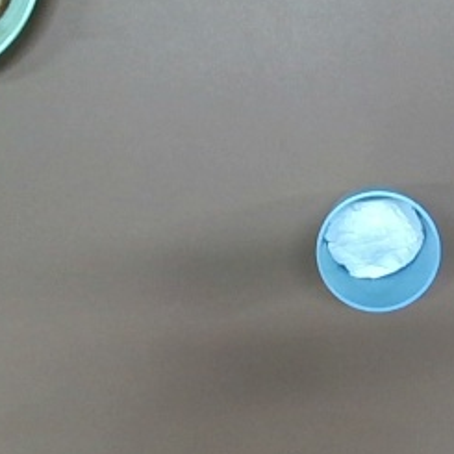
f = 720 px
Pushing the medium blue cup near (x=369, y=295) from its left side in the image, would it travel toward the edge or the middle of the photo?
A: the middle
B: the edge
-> B
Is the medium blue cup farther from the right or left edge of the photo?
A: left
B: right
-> A
